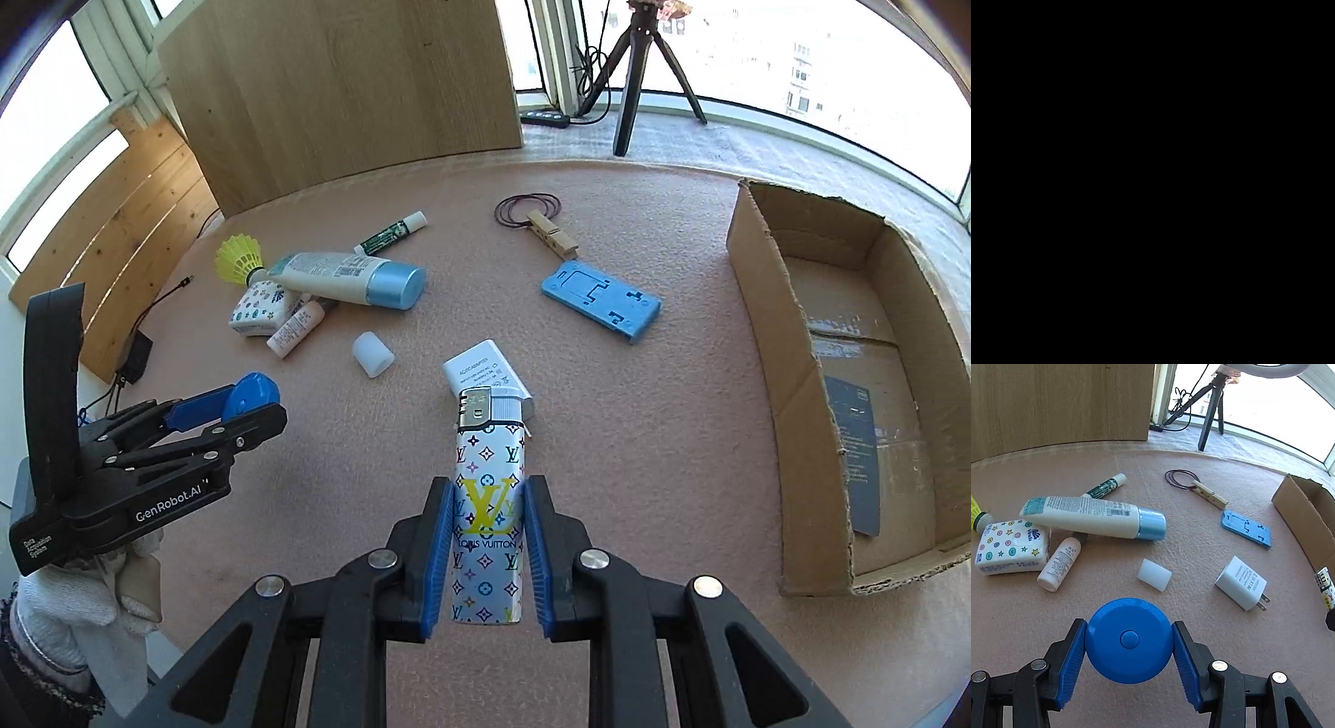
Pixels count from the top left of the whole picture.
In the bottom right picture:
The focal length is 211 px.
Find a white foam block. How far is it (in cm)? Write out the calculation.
Position in the image: (1155, 574)
Endpoints: (1139, 567), (1168, 583)
Span in the image = sqrt((1168 - 1139)**2 + (583 - 567)**2) = 33 px
Actual span ~ 2.9 cm
Depth = focal length * actual span / span in the image = 211 * 2.9 / 33 = 18.5 cm
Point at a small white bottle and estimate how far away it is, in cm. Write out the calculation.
Position in the image: (1059, 563)
Endpoints: (1053, 553), (1072, 566)
Span in the image = sqrt((1072 - 1053)**2 + (566 - 553)**2) = 23 px
Actual span ~ 2.0 cm
Depth = focal length * actual span / span in the image = 211 * 2.0 / 23 = 18.3 cm
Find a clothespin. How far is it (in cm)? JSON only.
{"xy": [1210, 494], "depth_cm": 26.5}
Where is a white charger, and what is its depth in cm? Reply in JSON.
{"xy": [1243, 583], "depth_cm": 18.0}
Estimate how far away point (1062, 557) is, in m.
0.18
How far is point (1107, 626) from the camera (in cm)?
11.0
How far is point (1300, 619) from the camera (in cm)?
18.8
